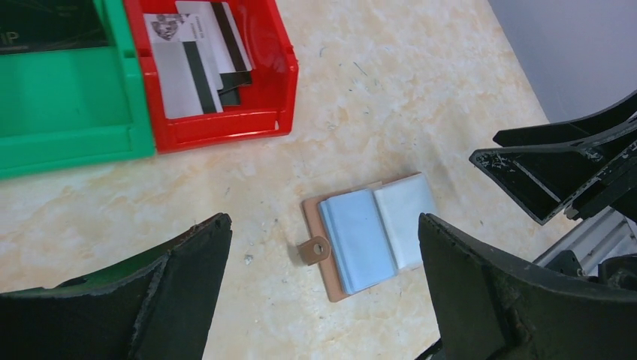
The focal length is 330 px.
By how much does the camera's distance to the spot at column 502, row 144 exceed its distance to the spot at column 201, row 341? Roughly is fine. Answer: about 236 millimeters
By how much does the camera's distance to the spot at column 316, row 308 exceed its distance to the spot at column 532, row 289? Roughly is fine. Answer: about 239 millimeters
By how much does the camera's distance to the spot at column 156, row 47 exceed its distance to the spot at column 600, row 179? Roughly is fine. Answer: about 64 millimeters
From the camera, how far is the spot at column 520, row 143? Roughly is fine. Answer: about 337 millimeters
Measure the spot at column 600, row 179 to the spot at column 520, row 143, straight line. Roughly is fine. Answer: about 111 millimeters
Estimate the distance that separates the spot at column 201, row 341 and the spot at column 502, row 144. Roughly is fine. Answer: about 349 millimeters
